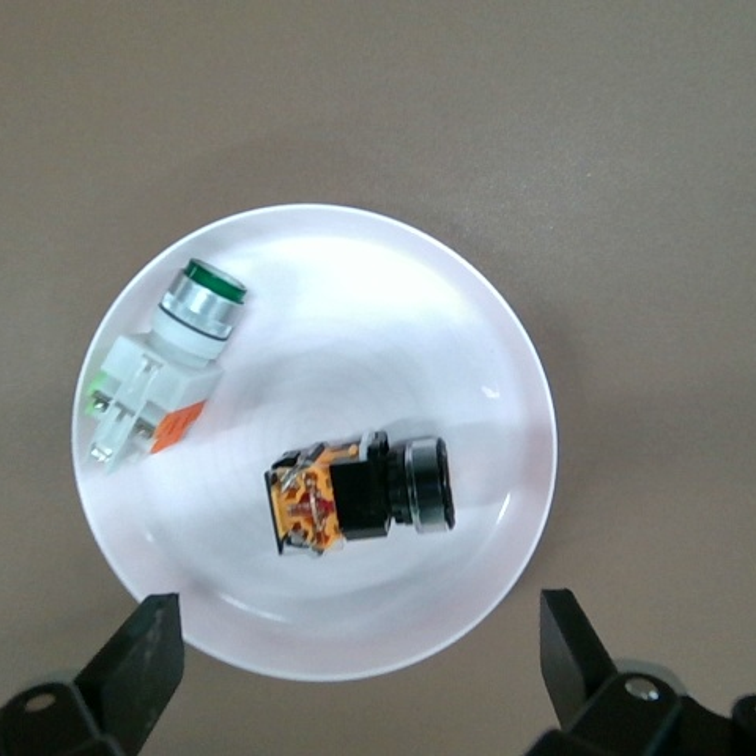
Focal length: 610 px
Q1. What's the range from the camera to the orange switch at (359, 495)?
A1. It's roughly 9 in from the lens.

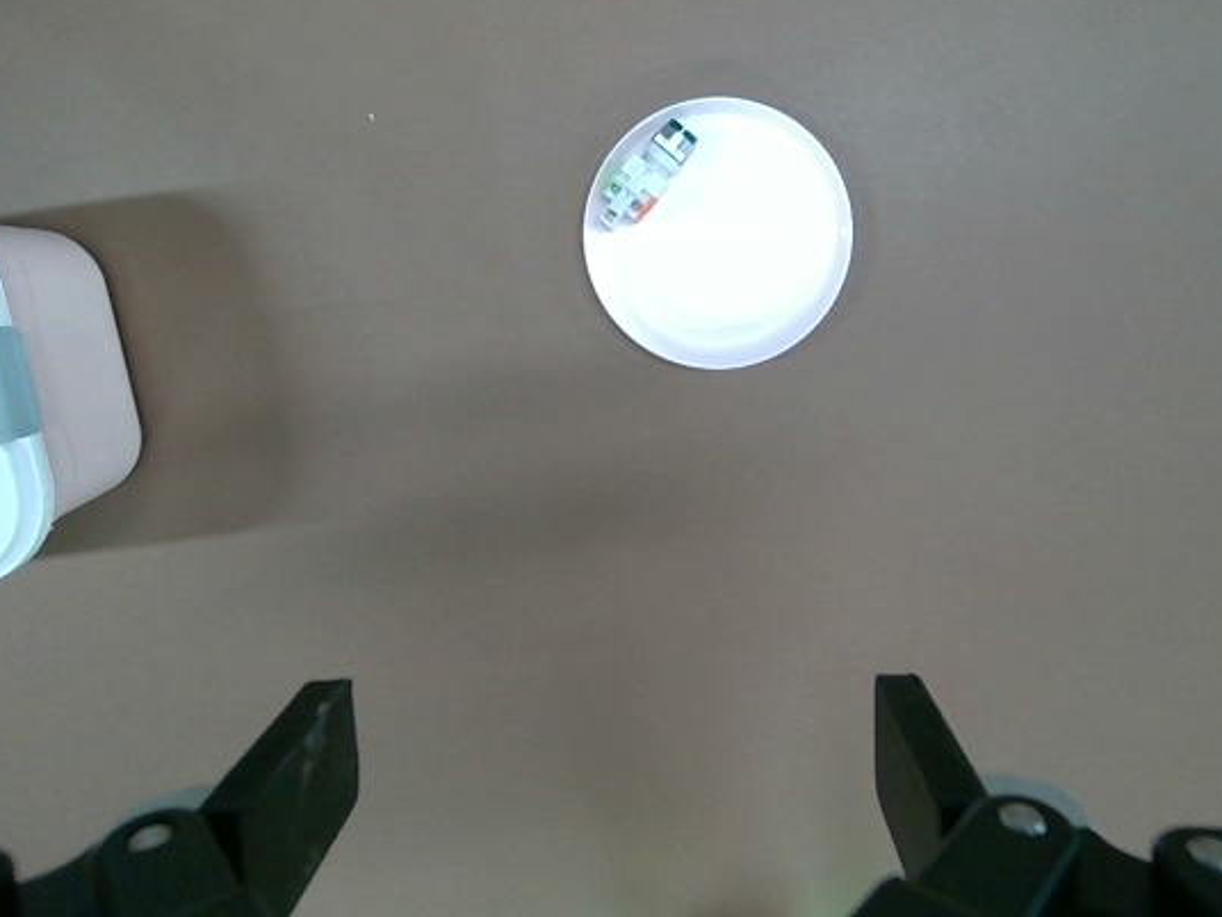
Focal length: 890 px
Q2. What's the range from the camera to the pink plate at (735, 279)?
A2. It's roughly 24 in from the lens.

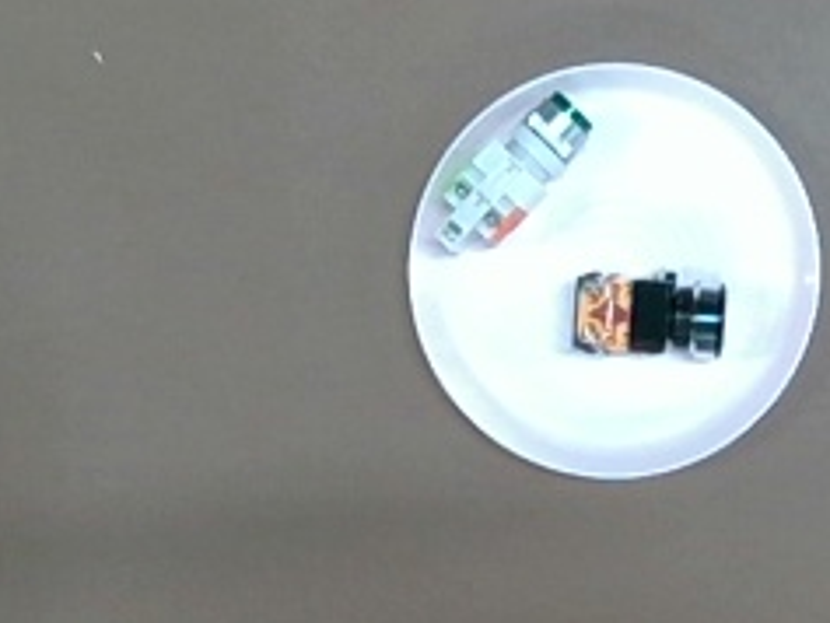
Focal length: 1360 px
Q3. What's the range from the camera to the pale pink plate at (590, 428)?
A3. It's roughly 25 in from the lens.

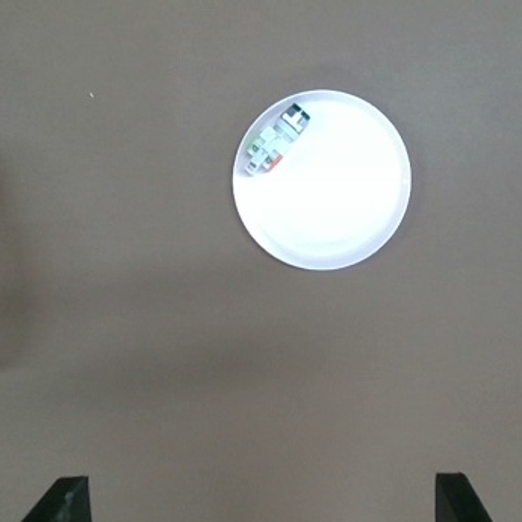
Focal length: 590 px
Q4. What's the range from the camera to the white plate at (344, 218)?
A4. It's roughly 25 in from the lens.

